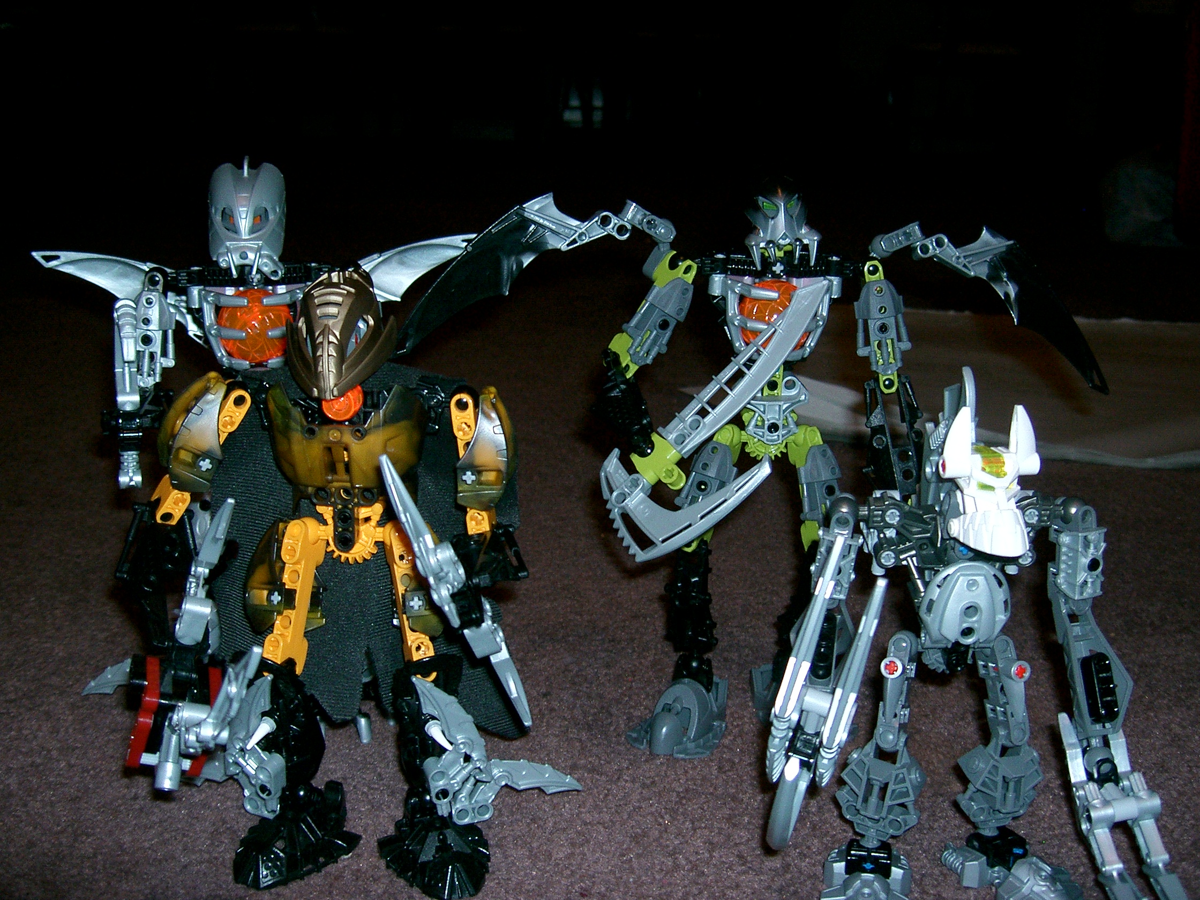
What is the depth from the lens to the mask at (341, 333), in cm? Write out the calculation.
Edge pixels: (293, 378), (393, 317)
True span across the view ~ 4.0 cm
Span in pixels = sqrt((393 - 293)**2 + (378 - 317)**2) = 117 px
Focal length ~ 1350 px
Depth = focal length * true span / span in pixels = 1350 * 4.0 / 117 = 46.2 cm
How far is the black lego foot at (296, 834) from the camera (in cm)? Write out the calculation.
Edge pixels: (234, 879), (359, 835)
True span across the view ~ 4.8 cm
Span in pixels = sqrt((359 - 234)**2 + (879 - 835)**2) = 133 px
Depth = focal length * true span / span in pixels = 1350 * 4.8 / 133 = 48.7 cm
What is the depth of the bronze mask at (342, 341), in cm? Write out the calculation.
Edge pixels: (292, 376), (392, 316)
True span across the view ~ 3.9 cm
Span in pixels = sqrt((392 - 292)**2 + (376 - 316)**2) = 117 px
Depth = focal length * true span / span in pixels = 1350 * 3.9 / 117 = 45.0 cm
